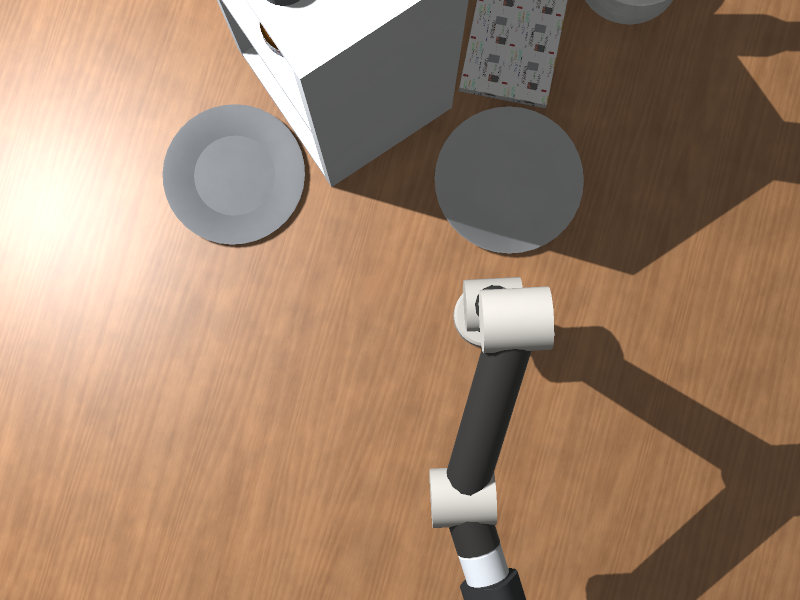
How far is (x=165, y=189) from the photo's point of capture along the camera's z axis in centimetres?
195.3

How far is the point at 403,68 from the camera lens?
5.195 feet

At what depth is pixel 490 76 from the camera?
1.97 metres

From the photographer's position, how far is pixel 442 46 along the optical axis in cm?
160.3

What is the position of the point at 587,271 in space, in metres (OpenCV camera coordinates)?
(0.294, -0.045, 1.954)

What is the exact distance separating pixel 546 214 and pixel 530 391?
0.28 m

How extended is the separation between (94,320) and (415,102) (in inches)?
24.07

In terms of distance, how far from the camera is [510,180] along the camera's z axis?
6.448ft

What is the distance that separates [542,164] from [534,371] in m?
0.33

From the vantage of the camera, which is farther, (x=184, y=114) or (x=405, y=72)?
(x=184, y=114)

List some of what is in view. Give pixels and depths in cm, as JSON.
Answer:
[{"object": "plate", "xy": [233, 174], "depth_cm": 196.7}]

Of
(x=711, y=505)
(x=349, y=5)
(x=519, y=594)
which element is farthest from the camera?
(x=711, y=505)

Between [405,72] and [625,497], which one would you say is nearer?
[405,72]

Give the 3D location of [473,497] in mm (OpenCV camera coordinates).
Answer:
(89, 240, 1516)

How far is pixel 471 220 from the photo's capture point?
195.2 centimetres

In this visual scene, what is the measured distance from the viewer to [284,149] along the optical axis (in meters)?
1.96

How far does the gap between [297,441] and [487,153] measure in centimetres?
54.1

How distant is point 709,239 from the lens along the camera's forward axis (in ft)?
6.43
